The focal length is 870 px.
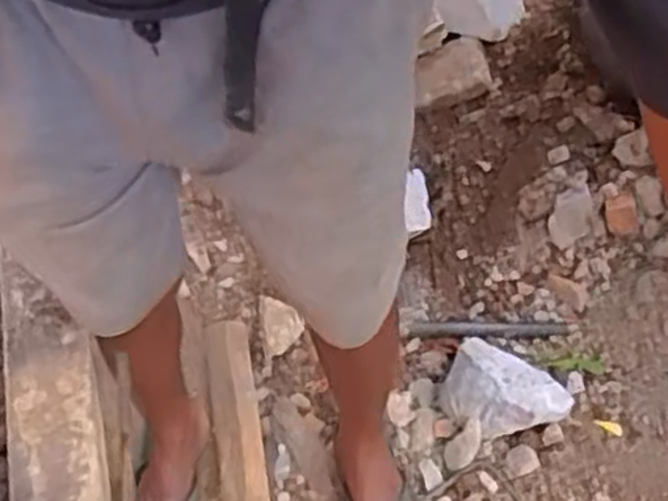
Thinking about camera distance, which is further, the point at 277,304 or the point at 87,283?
the point at 277,304

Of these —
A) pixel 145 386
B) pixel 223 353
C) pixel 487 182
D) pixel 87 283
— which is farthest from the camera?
pixel 487 182

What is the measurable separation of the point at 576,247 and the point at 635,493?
1.332 feet

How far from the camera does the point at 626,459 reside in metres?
1.261

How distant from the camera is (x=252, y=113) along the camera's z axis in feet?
2.117

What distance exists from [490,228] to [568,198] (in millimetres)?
148

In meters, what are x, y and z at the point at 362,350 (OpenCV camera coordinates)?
(0.034, 0.117, 1.015)

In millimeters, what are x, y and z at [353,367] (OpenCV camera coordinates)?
(24, 140, 1042)

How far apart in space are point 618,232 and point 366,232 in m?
0.799

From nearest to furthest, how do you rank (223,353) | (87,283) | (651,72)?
(651,72) < (87,283) < (223,353)

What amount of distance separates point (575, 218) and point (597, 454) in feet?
1.303

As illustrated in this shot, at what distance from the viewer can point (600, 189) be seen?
145.8cm

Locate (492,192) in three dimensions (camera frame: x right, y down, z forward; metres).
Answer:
(0.285, -0.105, 1.556)

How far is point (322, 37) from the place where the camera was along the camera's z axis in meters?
0.615

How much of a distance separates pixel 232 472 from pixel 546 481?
46.6 cm

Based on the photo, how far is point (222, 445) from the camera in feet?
4.355

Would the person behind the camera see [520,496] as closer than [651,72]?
No

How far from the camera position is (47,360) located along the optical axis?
1.363m

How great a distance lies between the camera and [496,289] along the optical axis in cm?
147.9

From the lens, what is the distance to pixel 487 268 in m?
1.511

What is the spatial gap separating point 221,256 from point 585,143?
2.193ft

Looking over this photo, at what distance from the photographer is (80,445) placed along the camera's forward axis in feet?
4.202

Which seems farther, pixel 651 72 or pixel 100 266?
pixel 100 266
